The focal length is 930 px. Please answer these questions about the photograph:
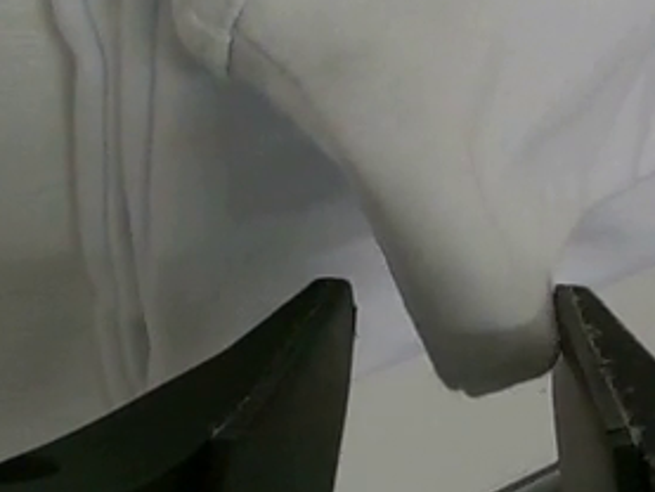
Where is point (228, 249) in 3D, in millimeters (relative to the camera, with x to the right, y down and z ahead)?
(-18, 1, 183)

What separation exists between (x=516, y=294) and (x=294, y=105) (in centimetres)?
4.4

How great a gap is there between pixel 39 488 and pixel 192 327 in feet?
0.386

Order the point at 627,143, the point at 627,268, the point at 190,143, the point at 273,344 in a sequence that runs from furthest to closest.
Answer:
the point at 627,268
the point at 627,143
the point at 190,143
the point at 273,344

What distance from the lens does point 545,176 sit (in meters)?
0.187

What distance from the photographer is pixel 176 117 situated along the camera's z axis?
16.2 cm

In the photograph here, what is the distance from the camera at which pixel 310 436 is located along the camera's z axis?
0.406 feet

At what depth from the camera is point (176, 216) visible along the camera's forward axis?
0.570ft

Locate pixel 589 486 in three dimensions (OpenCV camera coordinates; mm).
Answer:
(27, 25, 94)

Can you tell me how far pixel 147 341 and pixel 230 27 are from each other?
0.232 feet

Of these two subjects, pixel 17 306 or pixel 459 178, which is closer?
pixel 459 178

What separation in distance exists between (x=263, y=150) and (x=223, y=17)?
3.9 centimetres

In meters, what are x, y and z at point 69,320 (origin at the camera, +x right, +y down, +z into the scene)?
(-0.045, 0.013, 0.174)

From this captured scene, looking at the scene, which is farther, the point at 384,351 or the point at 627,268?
the point at 627,268

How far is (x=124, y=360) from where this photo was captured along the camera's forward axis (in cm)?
18.5

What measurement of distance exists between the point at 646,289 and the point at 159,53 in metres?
0.186

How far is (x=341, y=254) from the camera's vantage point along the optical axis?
200 mm

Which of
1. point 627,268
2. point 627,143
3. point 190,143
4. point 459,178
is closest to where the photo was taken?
point 459,178

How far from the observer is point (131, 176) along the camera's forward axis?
0.164 metres

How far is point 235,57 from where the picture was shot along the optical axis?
14.2cm

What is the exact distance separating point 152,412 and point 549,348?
70mm

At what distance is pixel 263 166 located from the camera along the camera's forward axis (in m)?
0.177

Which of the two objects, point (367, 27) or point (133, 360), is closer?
point (367, 27)
